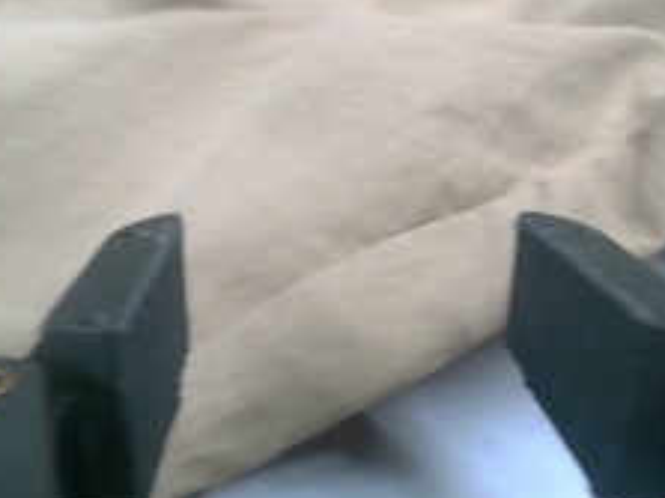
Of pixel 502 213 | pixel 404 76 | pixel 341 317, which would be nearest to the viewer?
pixel 341 317

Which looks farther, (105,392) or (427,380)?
(427,380)

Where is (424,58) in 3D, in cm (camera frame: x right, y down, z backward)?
(2.7, -5.7, -19.7)

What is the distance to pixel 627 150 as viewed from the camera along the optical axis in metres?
0.17

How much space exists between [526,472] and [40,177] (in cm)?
15.1

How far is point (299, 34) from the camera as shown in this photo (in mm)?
214

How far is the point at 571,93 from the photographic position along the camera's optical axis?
0.615 ft

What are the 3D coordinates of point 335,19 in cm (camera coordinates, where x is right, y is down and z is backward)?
(0.1, -7.6, -21.9)

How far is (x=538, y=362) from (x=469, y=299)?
0.05 meters

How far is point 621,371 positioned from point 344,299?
2.88 inches

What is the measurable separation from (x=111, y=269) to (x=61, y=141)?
0.13 m

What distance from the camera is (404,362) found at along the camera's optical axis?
13.5 centimetres

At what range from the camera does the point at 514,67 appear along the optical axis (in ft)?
0.63

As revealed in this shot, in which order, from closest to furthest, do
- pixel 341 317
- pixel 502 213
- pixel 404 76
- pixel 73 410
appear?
pixel 73 410
pixel 341 317
pixel 502 213
pixel 404 76

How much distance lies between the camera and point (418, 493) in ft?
0.46

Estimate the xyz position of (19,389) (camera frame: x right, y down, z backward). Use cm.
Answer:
(-3.2, 1.5, -6.5)

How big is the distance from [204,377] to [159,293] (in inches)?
2.33

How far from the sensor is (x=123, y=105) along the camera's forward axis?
20.0 centimetres

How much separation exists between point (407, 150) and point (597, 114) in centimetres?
5.6

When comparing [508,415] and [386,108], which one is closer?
[508,415]

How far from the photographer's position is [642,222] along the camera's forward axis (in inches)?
6.43

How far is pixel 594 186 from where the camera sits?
0.17 metres
